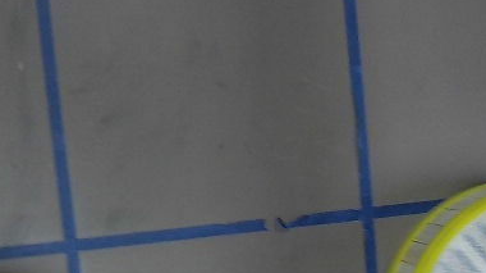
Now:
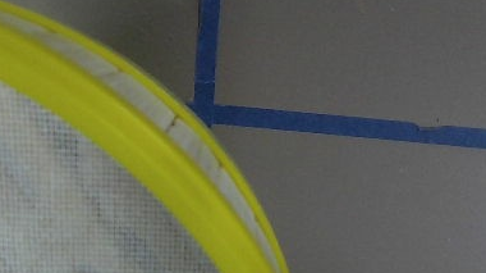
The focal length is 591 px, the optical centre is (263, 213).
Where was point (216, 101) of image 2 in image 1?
[375, 205]
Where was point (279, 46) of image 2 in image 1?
[407, 165]
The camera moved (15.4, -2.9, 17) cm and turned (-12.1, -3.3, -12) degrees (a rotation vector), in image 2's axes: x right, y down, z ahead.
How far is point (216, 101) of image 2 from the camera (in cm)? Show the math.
Match in image 1: (375, 205)
Lens distortion: small
With the camera's turn undone = (375, 205) rotated by (12.1, 3.3, 12) degrees = (426, 106)
Parallax in x = 426 − 216 = 210 px
Pixels from centre = 426 − 263 = 163 px
Depth = (focal length × move right − pixels from centre × move ahead) / parallax = (591 × 15.4 − 163 × 17) / 210 = (9101.4 − 2771) / 210 = 6330.4 / 210 = 30.1 cm
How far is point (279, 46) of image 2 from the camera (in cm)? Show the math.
Match in image 1: (407, 165)
Lens distortion: small
With the camera's turn undone = (407, 165) rotated by (12.1, 3.3, 12) degrees = (470, 71)
Parallax in x = 470 − 279 = 191 px
Pixels from centre = 470 − 263 = 207 px
Depth = (focal length × move right − pixels from centre × move ahead) / parallax = (591 × 15.4 − 207 × 17) / 191 = (9101.4 − 3519) / 191 = 5582.4 / 191 = 29.2 cm
